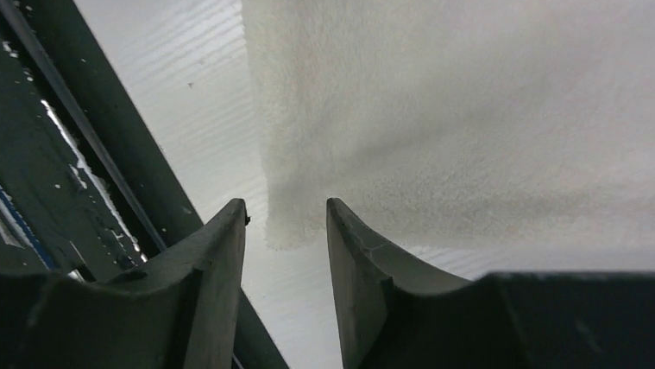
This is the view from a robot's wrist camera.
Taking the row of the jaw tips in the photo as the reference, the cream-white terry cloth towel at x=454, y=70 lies above it.
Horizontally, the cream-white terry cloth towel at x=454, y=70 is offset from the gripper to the right.
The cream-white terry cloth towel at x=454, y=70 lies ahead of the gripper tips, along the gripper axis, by 49 mm.
